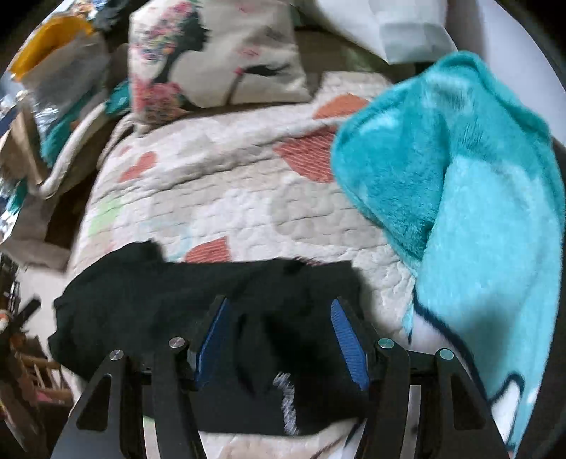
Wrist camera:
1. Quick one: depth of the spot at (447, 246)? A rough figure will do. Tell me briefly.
Close to 0.11 m.
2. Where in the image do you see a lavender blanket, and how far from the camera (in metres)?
I don't see a lavender blanket.
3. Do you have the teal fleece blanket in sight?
Yes.
